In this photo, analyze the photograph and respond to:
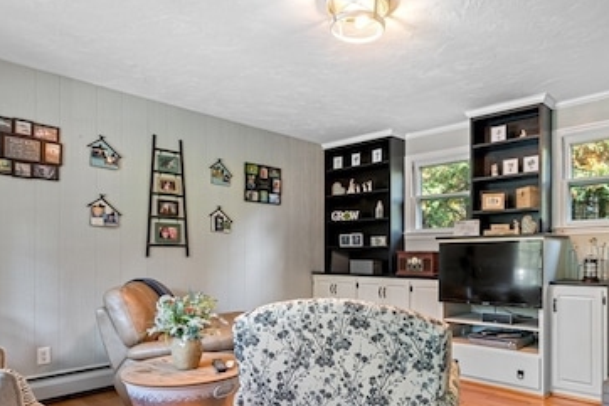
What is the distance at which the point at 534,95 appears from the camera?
12.5 feet

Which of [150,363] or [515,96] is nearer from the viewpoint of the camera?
[150,363]

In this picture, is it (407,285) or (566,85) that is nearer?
(566,85)

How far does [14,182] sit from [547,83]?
4210 mm

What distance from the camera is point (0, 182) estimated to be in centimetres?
366

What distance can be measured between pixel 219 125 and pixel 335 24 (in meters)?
2.48

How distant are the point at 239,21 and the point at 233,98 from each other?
1398mm

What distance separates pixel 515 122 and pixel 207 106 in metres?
2.93

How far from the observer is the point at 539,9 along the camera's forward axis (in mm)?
2584

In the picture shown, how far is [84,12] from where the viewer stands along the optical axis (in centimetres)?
299

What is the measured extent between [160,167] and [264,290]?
1705 millimetres

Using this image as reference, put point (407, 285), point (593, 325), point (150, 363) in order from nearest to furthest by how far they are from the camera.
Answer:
point (150, 363), point (593, 325), point (407, 285)

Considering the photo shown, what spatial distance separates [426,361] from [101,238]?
3.33 meters

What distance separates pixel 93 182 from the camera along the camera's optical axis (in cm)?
407

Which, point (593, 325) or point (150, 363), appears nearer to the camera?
point (150, 363)

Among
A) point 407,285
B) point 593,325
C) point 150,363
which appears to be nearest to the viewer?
point 150,363

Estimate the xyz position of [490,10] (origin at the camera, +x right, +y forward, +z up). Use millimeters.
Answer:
(1096, 2638, 1097)

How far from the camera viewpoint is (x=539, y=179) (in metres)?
3.81

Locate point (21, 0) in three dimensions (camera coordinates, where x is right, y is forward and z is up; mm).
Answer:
(-1545, 2902, 1092)

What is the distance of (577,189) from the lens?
3811 mm

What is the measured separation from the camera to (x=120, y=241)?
4146 millimetres

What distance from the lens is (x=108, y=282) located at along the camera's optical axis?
13.2ft

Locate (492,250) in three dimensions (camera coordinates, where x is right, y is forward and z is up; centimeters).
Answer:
(166, 373, -42)
